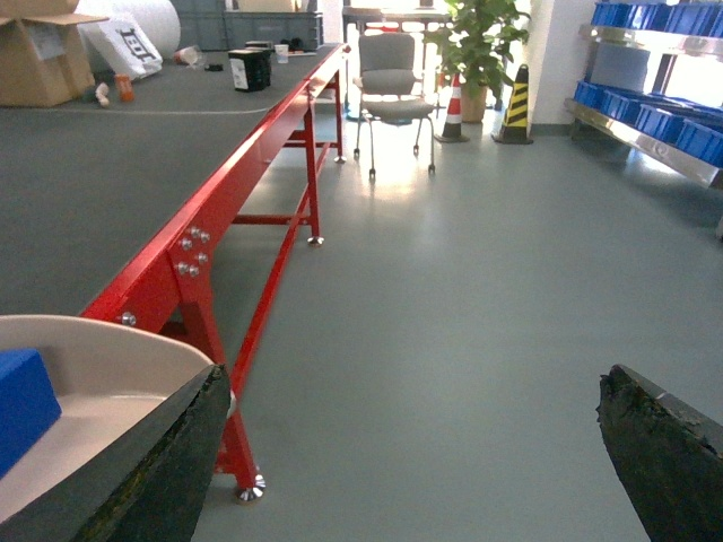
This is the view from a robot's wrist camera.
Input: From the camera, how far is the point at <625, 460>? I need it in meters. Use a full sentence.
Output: The camera sees the point at <625, 460> at a depth of 0.088 meters.
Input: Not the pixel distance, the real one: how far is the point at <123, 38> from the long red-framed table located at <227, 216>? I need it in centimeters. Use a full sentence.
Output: The distance of the point at <123, 38> from the long red-framed table located at <227, 216> is about 142.5 centimeters.
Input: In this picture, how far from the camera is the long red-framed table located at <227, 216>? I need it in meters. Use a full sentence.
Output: The long red-framed table located at <227, 216> is at a depth of 0.903 meters.
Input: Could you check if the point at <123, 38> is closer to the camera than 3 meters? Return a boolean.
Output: true
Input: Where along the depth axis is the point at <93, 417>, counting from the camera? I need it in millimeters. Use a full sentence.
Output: In camera coordinates, the point at <93, 417> has a depth of 251 millimeters.
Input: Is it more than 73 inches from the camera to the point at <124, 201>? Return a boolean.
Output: false
